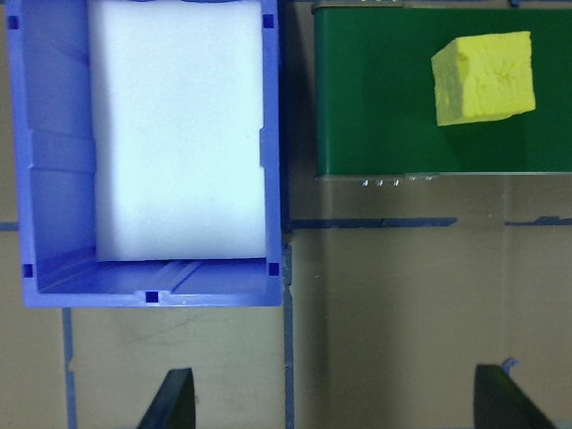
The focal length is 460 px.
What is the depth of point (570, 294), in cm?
47.7
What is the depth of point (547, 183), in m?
0.472
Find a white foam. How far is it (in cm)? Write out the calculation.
Location: (180, 128)
Edge pixels: (175, 1), (179, 258)
Size in pixels = sqrt((179 - 175)^2 + (258 - 1)^2) = 257 px
Physical size: about 23.7 cm
Depth = focal length * physical size / size in pixels = 460 * 23.7 / 257 = 42.4 cm
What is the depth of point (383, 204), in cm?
47.3
